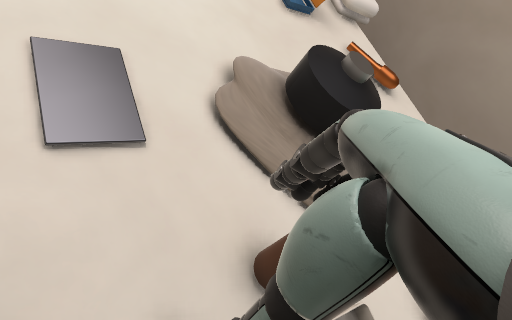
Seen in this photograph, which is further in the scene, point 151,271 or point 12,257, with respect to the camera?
point 151,271

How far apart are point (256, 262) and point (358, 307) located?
0.563ft

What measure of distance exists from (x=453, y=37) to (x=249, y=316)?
1.577 metres

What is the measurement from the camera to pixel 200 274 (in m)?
0.398

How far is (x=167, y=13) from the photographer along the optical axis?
645mm

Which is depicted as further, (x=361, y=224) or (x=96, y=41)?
(x=96, y=41)

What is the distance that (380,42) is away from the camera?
1.601 m

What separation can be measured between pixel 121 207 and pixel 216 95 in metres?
0.254

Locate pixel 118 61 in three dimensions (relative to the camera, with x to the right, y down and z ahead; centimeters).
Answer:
(-21.2, -15.2, 50.2)

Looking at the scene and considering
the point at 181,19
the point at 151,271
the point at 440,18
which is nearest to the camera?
the point at 151,271

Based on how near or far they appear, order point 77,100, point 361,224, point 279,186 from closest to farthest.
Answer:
point 361,224 < point 279,186 < point 77,100

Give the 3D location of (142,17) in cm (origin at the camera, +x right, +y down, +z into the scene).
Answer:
(-21.0, -26.3, 60.0)

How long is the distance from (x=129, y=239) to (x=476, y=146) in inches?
14.58

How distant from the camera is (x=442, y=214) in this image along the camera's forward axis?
0.211ft

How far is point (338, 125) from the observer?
14.1 centimetres

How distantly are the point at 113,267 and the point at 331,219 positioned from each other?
0.333m

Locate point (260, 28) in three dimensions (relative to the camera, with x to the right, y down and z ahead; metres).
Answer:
(0.011, -0.324, 0.801)

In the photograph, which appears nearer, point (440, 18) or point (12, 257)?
point (12, 257)

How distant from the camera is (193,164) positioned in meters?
0.481

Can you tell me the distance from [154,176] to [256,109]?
225 millimetres

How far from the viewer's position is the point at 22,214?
1.107 ft

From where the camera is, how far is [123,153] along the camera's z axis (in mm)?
433

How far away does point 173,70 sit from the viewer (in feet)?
1.858
